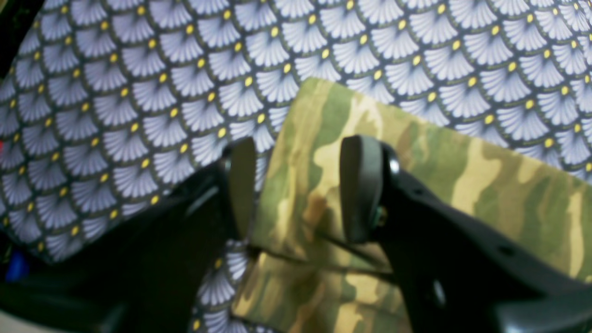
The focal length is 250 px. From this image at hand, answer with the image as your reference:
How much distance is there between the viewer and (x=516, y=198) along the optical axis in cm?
15.8

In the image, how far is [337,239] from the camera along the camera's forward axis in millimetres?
151

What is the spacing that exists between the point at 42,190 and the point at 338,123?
21.3 cm

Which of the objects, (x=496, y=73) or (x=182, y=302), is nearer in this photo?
(x=182, y=302)

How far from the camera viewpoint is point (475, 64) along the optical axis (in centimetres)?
16.8

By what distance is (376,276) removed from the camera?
150 millimetres

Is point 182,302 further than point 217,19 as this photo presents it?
No

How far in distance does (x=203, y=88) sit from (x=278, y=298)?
14.7 cm

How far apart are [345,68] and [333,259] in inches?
4.95

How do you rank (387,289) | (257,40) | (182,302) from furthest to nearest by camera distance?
1. (257,40)
2. (387,289)
3. (182,302)

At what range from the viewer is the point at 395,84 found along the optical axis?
17.0cm

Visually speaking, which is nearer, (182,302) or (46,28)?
(182,302)

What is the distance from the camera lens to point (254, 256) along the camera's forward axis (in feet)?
0.54

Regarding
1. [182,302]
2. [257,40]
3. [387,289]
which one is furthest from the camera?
[257,40]

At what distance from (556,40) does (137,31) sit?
29.6 cm

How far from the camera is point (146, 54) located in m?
0.18

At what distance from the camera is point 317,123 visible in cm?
16.4

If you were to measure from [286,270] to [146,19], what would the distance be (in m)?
0.20

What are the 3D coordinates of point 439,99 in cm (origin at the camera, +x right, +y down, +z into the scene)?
(9.3, -4.7, 16.8)

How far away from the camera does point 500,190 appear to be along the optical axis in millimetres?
159

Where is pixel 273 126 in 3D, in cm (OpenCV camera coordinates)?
(-1.9, -2.9, 17.2)

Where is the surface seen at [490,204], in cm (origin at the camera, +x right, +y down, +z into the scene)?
(12.1, 2.3, 15.9)

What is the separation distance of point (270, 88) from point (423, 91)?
0.10 m
